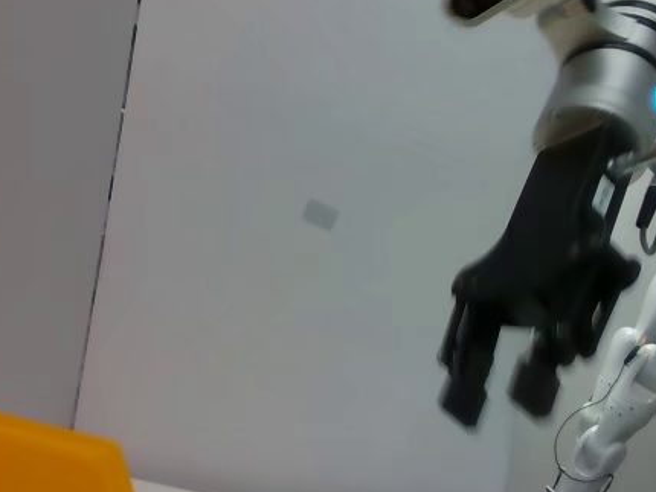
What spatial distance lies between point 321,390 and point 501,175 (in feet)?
0.827

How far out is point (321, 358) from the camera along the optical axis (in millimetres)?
841

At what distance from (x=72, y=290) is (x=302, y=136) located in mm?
247

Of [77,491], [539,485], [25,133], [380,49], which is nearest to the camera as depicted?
[77,491]

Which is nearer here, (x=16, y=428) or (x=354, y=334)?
(x=16, y=428)

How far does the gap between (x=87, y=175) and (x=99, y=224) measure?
0.177ft

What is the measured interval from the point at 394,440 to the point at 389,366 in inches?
2.65

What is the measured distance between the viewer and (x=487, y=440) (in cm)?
81.6

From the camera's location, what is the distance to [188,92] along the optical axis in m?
0.859

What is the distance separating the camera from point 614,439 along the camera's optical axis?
72.28 inches

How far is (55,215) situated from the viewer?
0.797m

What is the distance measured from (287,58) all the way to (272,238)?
163 mm

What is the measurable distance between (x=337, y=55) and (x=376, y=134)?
0.259 ft

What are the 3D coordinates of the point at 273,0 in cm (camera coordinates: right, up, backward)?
(-4.8, 22.1, -84.5)

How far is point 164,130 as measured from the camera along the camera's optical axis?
2.833 feet

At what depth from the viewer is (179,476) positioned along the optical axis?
34.04 inches

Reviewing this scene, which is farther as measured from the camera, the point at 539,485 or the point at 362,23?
the point at 539,485

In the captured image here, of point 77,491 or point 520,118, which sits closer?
point 77,491

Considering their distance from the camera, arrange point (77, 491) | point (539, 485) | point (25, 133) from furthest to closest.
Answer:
1. point (539, 485)
2. point (25, 133)
3. point (77, 491)

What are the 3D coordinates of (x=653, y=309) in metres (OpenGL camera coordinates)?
(0.736, -0.145, -2.068)

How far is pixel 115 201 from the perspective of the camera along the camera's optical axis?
0.871 metres

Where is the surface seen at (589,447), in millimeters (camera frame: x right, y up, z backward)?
(530, -409, -1861)

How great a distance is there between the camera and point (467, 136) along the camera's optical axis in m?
0.815
